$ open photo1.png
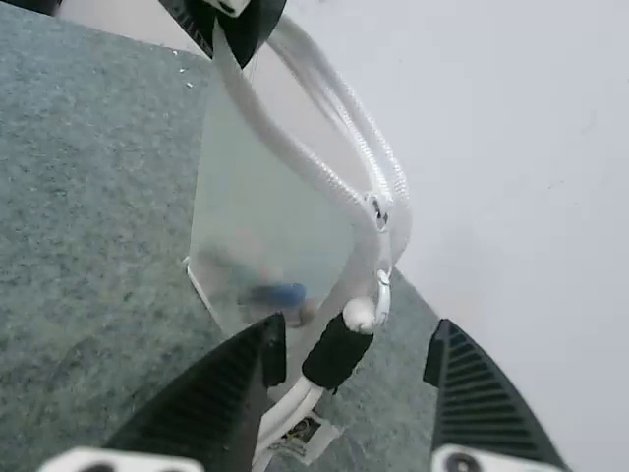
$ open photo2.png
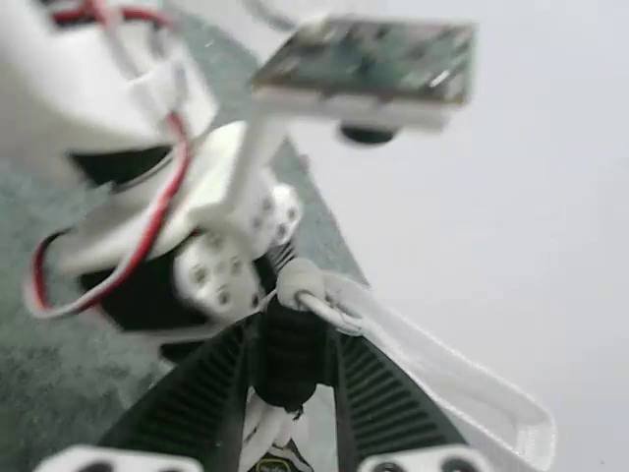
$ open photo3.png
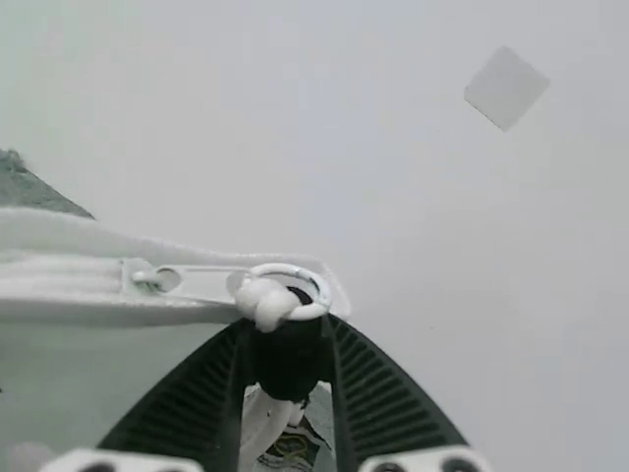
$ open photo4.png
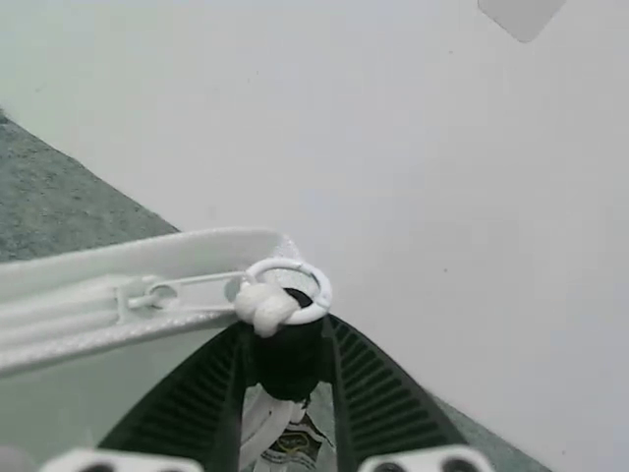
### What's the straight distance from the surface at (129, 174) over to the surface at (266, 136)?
0.149 metres

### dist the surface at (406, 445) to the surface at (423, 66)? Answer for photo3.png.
0.358 metres

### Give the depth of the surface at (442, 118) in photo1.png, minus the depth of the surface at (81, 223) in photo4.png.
0.077 metres

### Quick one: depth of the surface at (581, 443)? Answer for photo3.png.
0.387 metres

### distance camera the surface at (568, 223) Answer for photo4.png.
0.364 metres

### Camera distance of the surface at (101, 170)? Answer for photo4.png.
0.444 metres

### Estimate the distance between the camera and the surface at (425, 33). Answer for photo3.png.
0.381 metres

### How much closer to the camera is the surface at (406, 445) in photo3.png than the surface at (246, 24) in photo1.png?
0.074 metres

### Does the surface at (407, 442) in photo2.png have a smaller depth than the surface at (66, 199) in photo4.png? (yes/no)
yes

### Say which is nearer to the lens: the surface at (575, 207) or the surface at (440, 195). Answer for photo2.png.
the surface at (575, 207)

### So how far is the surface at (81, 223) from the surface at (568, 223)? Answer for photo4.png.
0.410 metres

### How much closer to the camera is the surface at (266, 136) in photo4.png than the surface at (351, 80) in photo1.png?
0.129 metres

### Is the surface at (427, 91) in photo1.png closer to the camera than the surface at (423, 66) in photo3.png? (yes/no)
no

